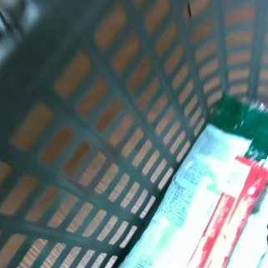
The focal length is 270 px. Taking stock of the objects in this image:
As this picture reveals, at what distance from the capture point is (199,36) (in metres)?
0.218

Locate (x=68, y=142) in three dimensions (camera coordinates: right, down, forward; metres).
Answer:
(-0.039, 0.005, 0.164)

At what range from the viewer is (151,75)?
0.657 ft

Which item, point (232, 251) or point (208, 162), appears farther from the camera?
point (208, 162)

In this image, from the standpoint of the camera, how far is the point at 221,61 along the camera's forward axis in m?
0.253

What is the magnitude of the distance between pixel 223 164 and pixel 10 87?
0.226m

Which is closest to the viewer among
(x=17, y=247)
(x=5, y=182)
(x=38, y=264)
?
(x=5, y=182)

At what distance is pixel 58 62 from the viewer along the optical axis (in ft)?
0.440

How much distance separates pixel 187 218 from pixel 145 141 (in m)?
0.097

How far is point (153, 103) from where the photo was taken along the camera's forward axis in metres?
0.219

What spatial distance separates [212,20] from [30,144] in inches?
6.52

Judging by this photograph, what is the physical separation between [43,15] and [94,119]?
71 mm

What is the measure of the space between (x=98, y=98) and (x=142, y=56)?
43 mm

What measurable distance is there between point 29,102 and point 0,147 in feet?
0.085

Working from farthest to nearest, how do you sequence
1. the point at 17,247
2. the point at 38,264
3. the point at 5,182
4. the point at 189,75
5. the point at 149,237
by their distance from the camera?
the point at 149,237 → the point at 189,75 → the point at 38,264 → the point at 17,247 → the point at 5,182

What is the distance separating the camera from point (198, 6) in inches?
7.73

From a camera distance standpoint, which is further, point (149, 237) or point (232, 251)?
point (149, 237)

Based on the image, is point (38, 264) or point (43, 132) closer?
point (43, 132)

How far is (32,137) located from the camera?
14.2cm

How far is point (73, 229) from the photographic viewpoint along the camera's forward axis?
20.5cm

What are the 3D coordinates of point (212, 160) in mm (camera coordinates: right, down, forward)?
(83, 28, 292)

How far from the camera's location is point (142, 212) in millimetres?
284

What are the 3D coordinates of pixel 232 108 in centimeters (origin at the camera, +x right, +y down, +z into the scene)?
(10.8, -2.8, 30.1)
